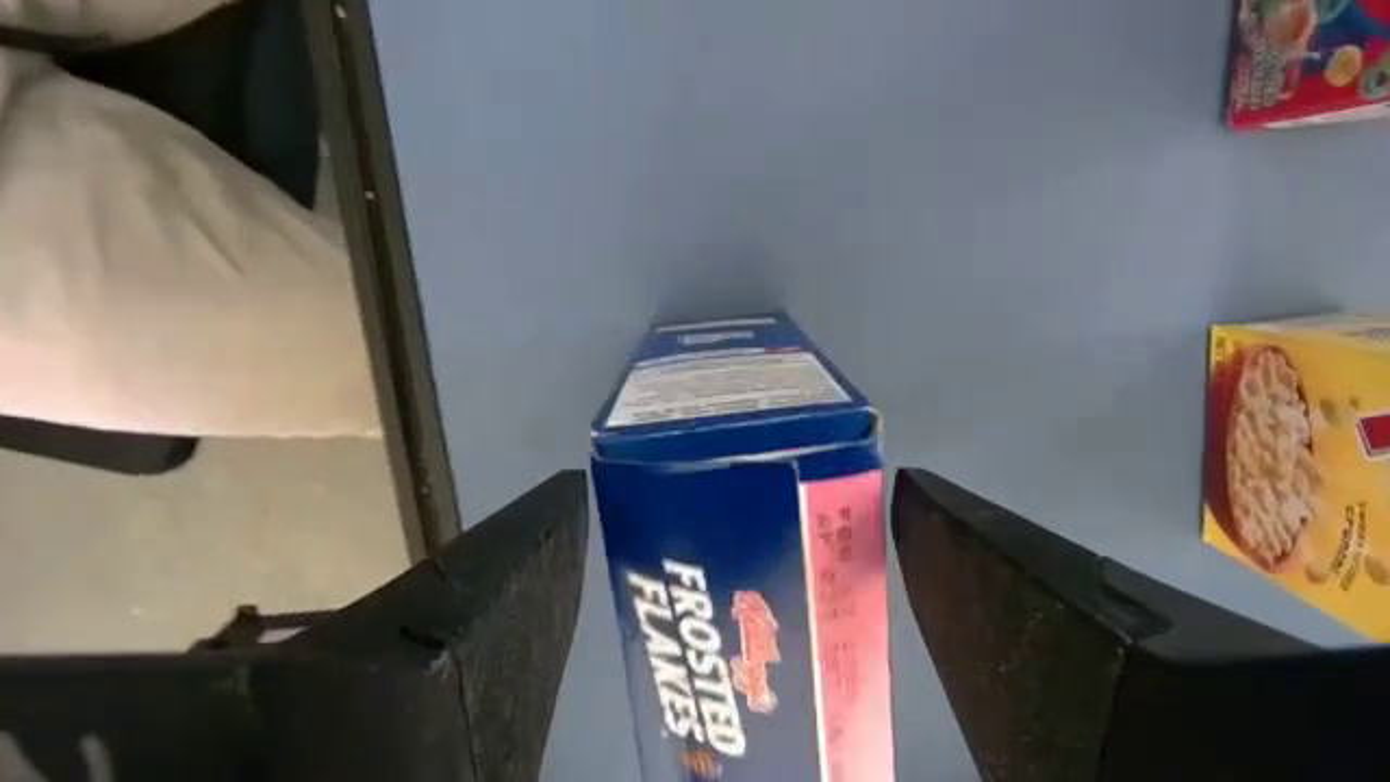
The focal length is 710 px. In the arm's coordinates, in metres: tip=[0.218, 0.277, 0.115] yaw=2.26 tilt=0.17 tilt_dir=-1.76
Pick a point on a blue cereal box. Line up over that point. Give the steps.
Blue cereal box: pixel (739, 541)
Going straight down, the gripper lands at: (756, 508)
Gap right in the image ≈ -0.002 m
Gap up in the image ≈ -0.001 m
Image right, in the arm's axes = (cos(yaw), sin(yaw)) = (cos(2.26), sin(2.26)) = (-0.636, 0.772)
Image up, in the arm's axes = (-sin(yaw), cos(yaw)) = (-0.772, -0.636)
Move = gap right × image right + gap up × image up = -0.002 × (-0.636, 0.772) + (-0.001) × (-0.772, -0.636) = (0.002, -0.001) m
Goal = tip + move = (0.218, 0.277) + (0.002, -0.001) = (0.220, 0.276) m
Distance to move = √(0.002² + (-0.001)²) = 0.002 m
Lined up before moving (within 0.02 m)? 0.002 < 0.02, so yes
